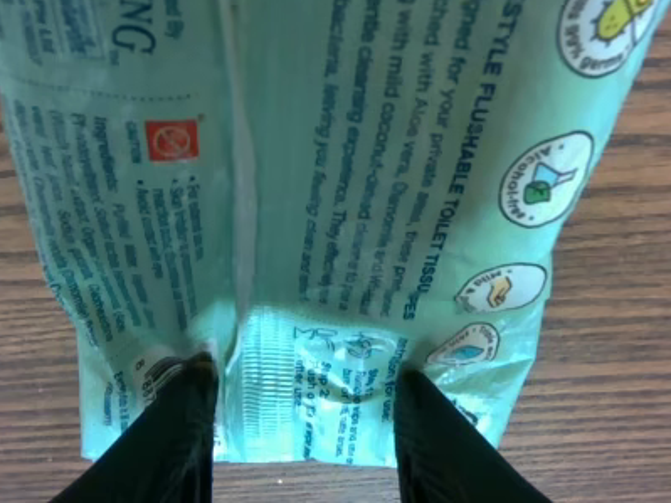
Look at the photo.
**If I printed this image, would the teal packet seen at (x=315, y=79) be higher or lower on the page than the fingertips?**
higher

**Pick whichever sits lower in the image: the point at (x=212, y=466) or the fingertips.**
the point at (x=212, y=466)

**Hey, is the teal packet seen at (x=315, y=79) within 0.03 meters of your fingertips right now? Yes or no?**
no

